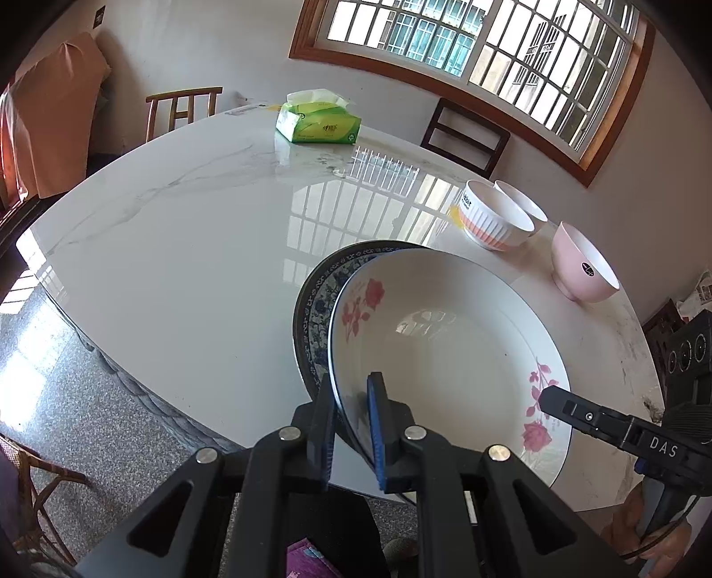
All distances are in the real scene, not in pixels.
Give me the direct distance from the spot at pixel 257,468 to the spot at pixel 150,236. 28.3 centimetres
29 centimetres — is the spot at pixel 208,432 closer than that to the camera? yes
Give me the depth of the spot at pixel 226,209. 28.4 centimetres
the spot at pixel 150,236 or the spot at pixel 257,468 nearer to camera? the spot at pixel 257,468
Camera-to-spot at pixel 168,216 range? 25.4 centimetres
